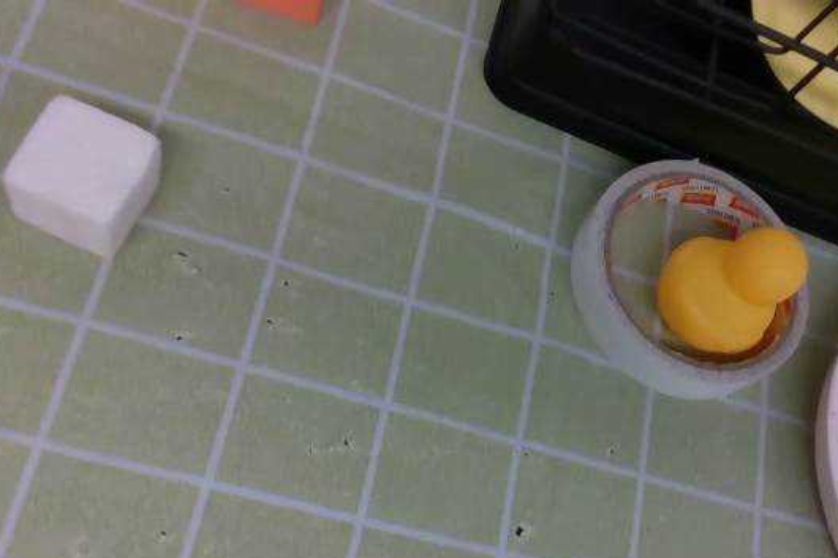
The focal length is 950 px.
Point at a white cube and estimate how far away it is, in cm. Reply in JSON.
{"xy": [81, 171], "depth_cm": 26.2}
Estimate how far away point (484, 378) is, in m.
0.308
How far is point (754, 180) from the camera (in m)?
0.366
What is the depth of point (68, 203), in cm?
26.0
